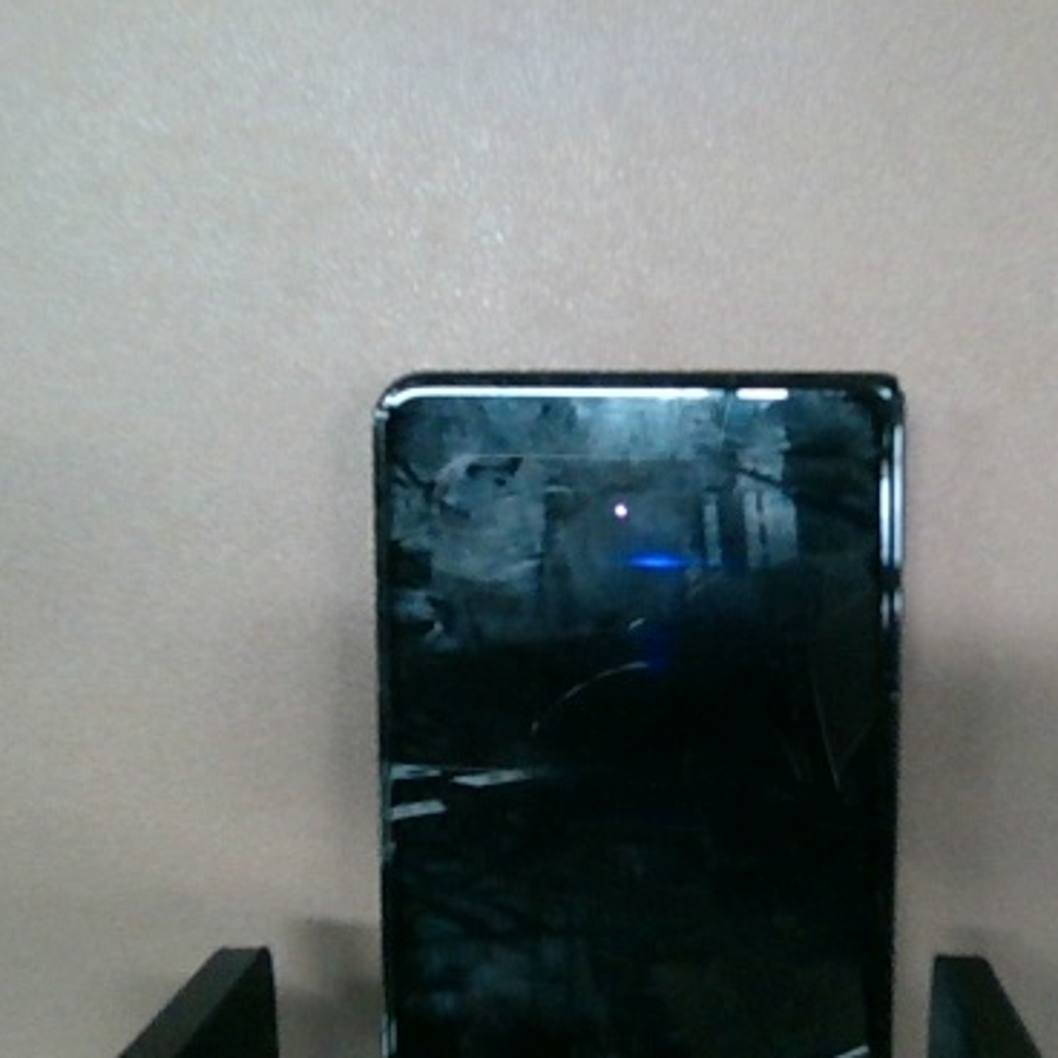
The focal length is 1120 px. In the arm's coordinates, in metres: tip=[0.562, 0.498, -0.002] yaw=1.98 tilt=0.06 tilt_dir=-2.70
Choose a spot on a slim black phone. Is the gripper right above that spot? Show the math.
Slim black phone: at (636, 832)
Going straight down, the gripper lands at: (612, 981)
Error right in the picture ≈ 0.004 m
Error up in the picture ≈ 0.025 m
Picture right, in the arm's axes = (cos(yaw), sin(yaw)) = (cos(1.98), sin(1.98)) = (-0.398, 0.917)
Picture up, in the arm's axes = (-sin(yaw), cos(yaw)) = (-0.917, -0.398)
Move = error right × picture right + error up × picture up = 0.004 × (-0.398, 0.917) + 0.025 × (-0.917, -0.398) = (-0.025, -0.006) m
Target = tip + move = (0.562, 0.498) + (-0.025, -0.006) = (0.537, 0.492) m
Distance to move = √((-0.025)² + (-0.006)²) = 0.026 m
Lined up (within 0.02 m)? 0.026 ≥ 0.02, so no
